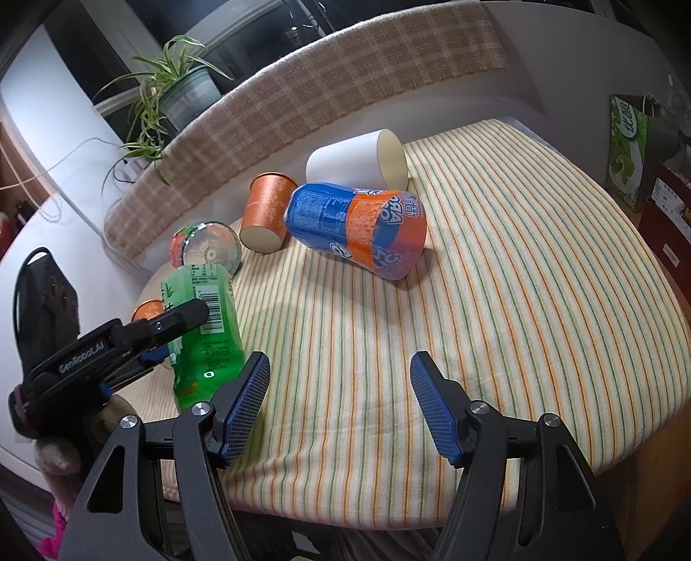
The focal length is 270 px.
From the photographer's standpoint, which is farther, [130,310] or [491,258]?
[130,310]

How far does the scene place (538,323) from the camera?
0.130 m

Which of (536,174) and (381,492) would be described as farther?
(536,174)

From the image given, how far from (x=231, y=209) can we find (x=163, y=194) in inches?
6.04

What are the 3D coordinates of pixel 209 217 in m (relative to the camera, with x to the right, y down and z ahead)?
(-0.266, -0.141, 0.483)

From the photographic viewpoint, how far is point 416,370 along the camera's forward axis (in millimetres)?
109

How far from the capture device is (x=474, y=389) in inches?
5.13

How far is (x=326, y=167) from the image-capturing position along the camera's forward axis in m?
0.250

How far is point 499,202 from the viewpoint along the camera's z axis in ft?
0.647

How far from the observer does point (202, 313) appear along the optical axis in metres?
0.158

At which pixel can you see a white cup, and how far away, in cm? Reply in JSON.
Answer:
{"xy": [358, 158], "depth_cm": 22.5}

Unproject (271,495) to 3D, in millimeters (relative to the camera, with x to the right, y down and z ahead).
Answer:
(-48, 145, 138)

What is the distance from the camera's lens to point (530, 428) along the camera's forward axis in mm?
61

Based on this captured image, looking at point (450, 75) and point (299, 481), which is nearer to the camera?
point (299, 481)

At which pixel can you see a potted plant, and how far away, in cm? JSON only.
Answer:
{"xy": [182, 90], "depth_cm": 35.8}

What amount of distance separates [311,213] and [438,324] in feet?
0.425

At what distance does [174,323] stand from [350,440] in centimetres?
12.9

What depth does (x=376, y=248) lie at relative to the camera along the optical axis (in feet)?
0.548

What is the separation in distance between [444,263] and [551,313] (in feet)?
0.293

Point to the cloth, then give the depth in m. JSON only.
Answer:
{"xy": [496, 302], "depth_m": 0.153}
